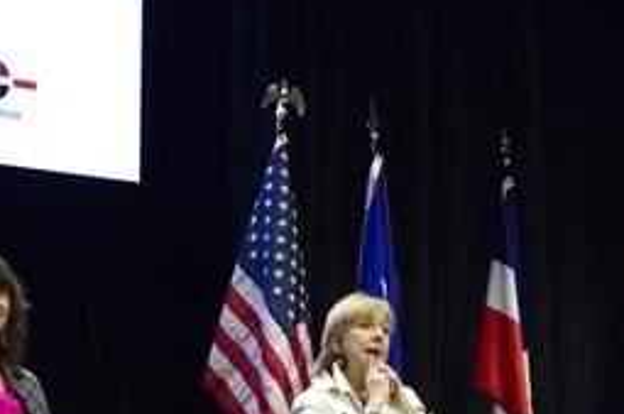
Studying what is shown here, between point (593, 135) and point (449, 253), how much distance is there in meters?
0.72

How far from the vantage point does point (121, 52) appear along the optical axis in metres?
6.09

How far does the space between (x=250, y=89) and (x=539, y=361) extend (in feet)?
4.22

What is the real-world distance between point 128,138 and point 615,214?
6.27 ft

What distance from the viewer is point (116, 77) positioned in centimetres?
607

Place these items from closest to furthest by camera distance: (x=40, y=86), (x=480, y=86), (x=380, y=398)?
(x=380, y=398), (x=40, y=86), (x=480, y=86)

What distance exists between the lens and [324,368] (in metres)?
5.09

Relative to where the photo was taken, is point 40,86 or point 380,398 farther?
point 40,86

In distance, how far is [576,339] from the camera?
7006 mm

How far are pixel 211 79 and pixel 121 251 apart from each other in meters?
0.61

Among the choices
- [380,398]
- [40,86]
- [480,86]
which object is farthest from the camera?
[480,86]

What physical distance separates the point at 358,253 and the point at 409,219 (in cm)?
20

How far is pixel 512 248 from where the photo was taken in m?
6.64

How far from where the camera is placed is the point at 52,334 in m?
6.38

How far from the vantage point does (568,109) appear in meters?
7.17

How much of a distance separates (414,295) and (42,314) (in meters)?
1.17

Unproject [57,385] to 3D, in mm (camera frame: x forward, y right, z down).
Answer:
(6364, -744, 522)

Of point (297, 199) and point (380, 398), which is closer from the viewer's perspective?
point (380, 398)

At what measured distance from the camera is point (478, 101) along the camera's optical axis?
275 inches

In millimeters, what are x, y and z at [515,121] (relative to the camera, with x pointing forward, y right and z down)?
(6997, 650, -274)

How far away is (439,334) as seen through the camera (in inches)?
266

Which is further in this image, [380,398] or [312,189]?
[312,189]

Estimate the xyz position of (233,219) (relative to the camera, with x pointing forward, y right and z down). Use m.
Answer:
(6.51, -0.23, 0.04)
